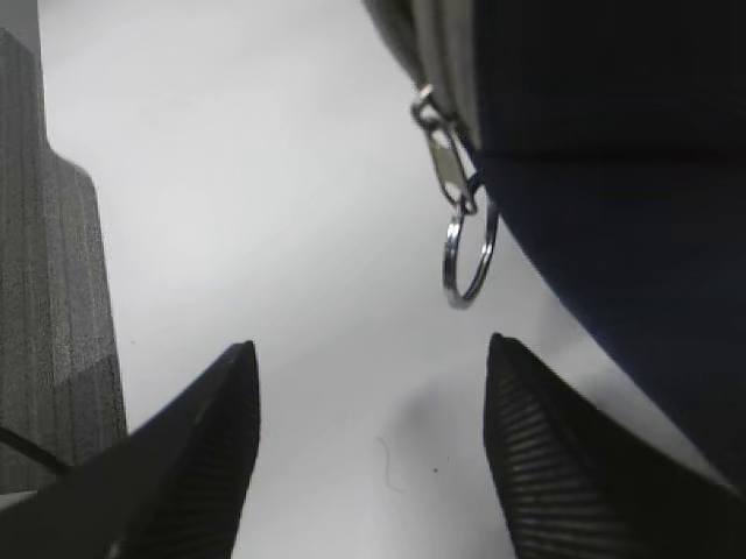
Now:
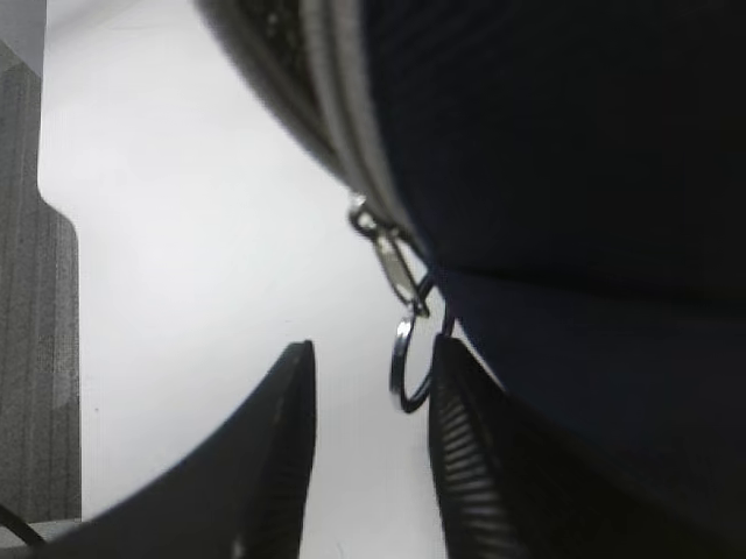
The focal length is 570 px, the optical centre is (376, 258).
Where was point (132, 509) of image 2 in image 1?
on the gripper
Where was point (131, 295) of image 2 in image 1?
[157, 240]
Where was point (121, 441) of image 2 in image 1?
[164, 374]
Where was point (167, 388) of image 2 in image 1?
[204, 323]
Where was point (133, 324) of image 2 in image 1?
[163, 267]
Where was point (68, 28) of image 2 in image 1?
out of view
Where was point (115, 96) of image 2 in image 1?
[118, 51]
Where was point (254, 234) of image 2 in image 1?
[275, 176]
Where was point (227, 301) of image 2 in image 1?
[255, 239]
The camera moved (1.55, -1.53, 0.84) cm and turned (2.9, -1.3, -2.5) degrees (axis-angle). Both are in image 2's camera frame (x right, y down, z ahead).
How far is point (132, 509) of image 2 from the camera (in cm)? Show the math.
In image 1: it moves with the camera, so can't triangulate
Depth: about 6.5 cm
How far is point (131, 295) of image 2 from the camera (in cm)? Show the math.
In image 1: (157, 240)
Lens distortion: small
With the camera's turn undone = (157, 240) rotated by (-2.9, 1.3, 2.5) degrees = (172, 260)
Shift in x = 172 - 131 = 41 px
Pixels from centre = 172 - 376 = -204 px
Depth = (focal length * move right - pixels from centre * move ahead) / shift = (570 * 1.55 - (-204) * 0.84) / 41 = (883.5 - (-171.36)) / 41 = 1054.86 / 41 = 25.7 cm
